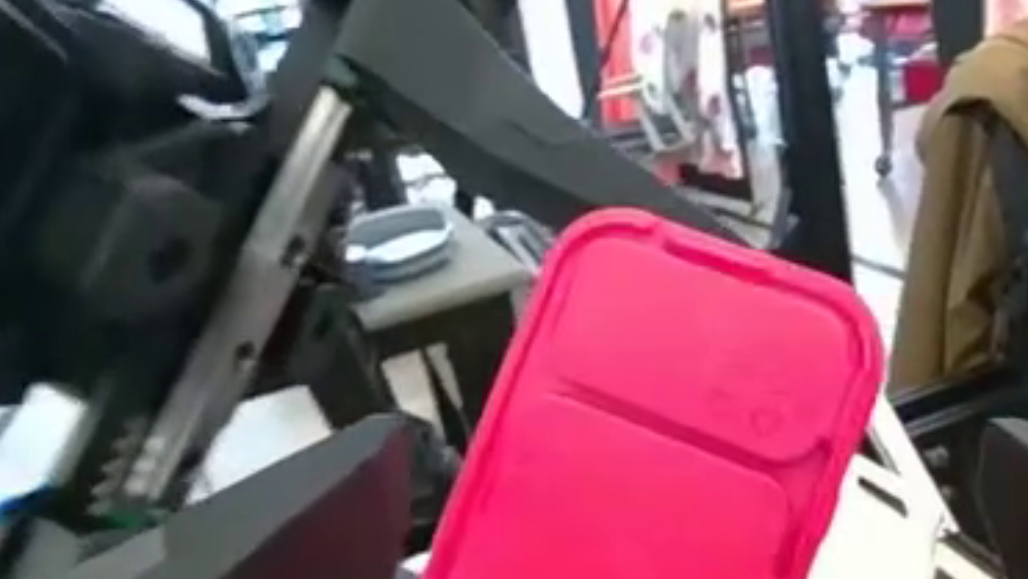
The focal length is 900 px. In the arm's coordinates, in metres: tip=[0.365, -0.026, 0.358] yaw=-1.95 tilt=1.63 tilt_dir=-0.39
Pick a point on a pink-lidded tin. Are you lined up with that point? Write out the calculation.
Pink-lidded tin: pixel (652, 480)
Spot straight below the gripper: (716, 551)
Error right in the image ≈ -0.006 m
Error up in the image ≈ 0.005 m
Image right, in the arm's axes = (cos(yaw), sin(yaw)) = (cos(-1.95), sin(-1.95)) = (-0.370, -0.929)
Image up, in the arm's axes = (-sin(yaw), cos(yaw)) = (0.929, -0.370)
Move = error right × image right + error up × image up = -0.006 × (-0.370, -0.929) + 0.005 × (0.929, -0.370) = (0.007, 0.004) m
Goal = tip + move = (0.365, -0.026) + (0.007, 0.004) = (0.372, -0.022) m
Length of the move = √(0.007² + 0.004²) = 0.008 m
Lined up (within 0.02 m)? 0.008 < 0.02, so yes
